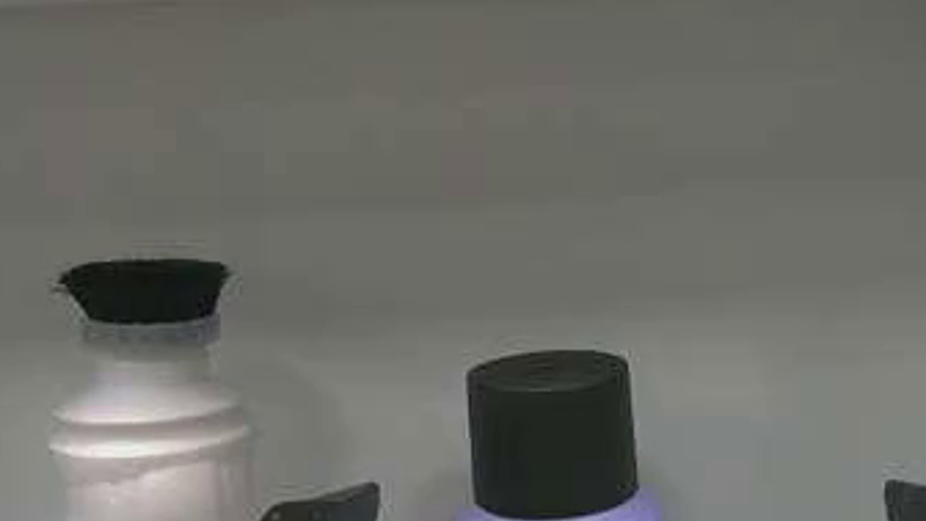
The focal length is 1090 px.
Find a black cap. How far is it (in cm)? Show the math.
Location: (552, 412)
Endpoints: (545, 354), (558, 516)
Apparent size = sqrt((558 - 545)^2 + (516 - 354)^2) = 163 px
Real size: about 3.4 cm
Distance = focal length * real size / apparent size = 1090 * 3.4 / 163 = 22.7 cm
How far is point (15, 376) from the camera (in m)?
0.27
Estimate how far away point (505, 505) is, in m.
0.22
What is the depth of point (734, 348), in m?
0.28
